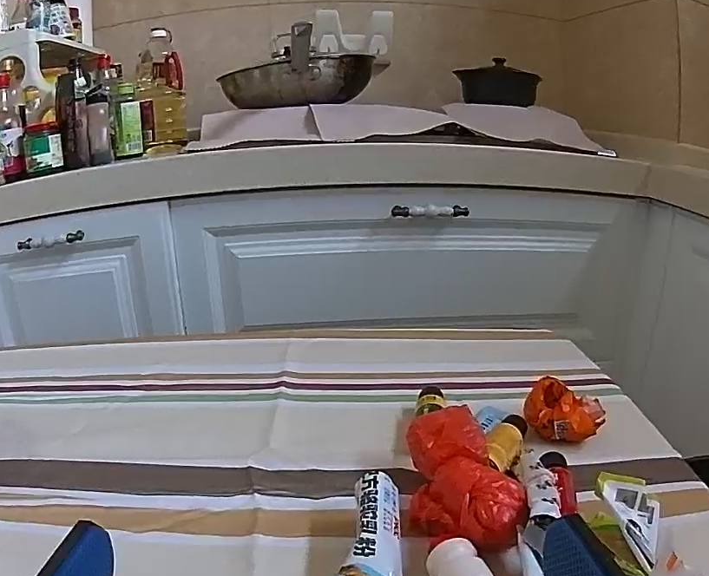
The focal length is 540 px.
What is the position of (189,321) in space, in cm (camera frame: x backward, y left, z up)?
(-83.3, 26.6, -5.0)

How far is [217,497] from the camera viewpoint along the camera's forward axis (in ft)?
0.968

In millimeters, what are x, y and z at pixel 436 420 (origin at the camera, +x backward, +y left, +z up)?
(-294, -47, -74)

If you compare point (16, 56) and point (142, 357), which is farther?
point (16, 56)

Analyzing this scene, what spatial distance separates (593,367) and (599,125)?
941 mm

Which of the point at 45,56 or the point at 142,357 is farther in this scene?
the point at 45,56

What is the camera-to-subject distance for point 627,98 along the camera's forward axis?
3.418 ft

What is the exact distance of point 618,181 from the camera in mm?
816

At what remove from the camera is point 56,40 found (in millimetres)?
860

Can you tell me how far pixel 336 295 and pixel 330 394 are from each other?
1.414 feet

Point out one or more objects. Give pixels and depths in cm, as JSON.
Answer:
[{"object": "red plastic bag", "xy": [462, 481], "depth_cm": 25.2}, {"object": "striped tablecloth", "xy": [59, 455], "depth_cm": 33.1}, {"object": "pot", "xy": [497, 82], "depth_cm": 102.0}, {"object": "crumpled orange wrapper", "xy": [560, 408], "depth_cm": 34.0}, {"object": "wok", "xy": [298, 78], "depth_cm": 91.4}]

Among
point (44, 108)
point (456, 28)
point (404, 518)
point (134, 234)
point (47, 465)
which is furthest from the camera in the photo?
point (456, 28)

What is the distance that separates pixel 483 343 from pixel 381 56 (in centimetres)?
97.1

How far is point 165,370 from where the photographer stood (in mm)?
467

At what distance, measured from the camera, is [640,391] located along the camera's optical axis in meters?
0.890

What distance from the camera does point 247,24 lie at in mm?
1210

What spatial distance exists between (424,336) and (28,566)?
1.370 ft

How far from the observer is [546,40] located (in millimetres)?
1282
